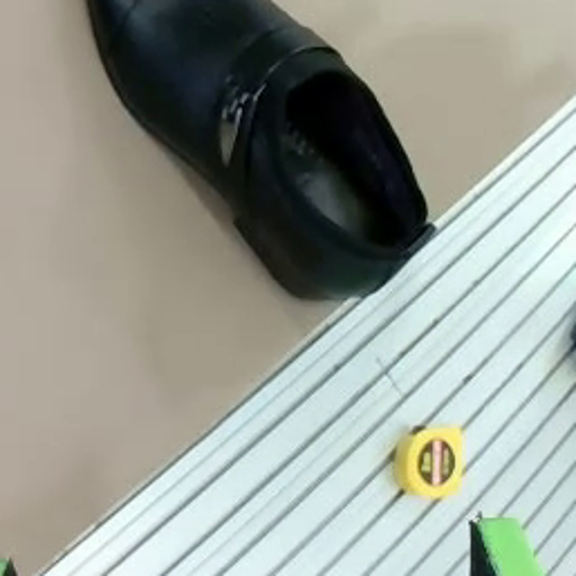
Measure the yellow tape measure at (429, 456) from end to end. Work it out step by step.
True size ~ 6.0 cm
Edge pixels: (429, 426), (429, 498)
Size in the image = 498 - 426 = 72 px
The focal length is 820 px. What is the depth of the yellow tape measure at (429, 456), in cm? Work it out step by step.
Distance from the camera = focal length * true size / size in the image = 820 * 6.0 / 72 = 68.3 cm
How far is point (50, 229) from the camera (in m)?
0.43
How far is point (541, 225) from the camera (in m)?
0.76
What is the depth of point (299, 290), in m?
0.46
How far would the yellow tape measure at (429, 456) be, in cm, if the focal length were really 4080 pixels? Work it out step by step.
Distance from the camera = focal length * true size / size in the image = 4080 * 6.0 / 72 = 340.0 cm
